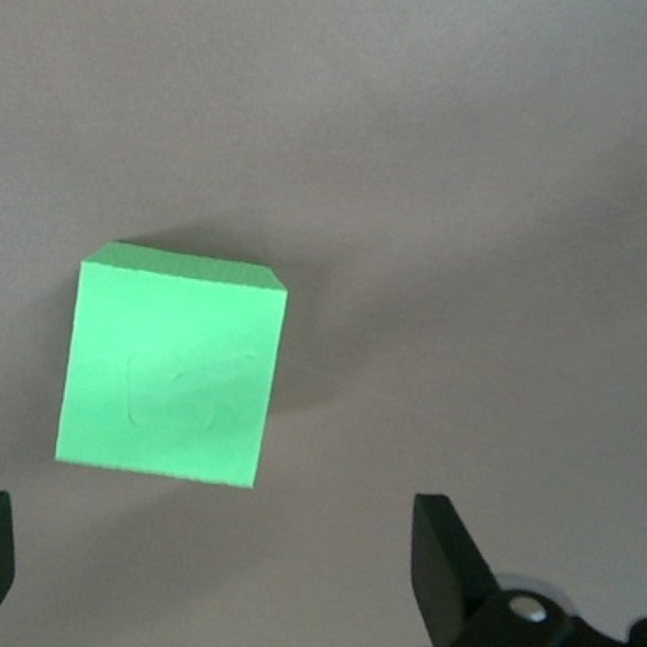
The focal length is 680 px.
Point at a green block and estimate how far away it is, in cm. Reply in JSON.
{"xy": [170, 363], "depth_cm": 19.7}
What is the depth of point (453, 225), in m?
0.258
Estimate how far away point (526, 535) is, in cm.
27.8
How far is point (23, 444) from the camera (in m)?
0.259
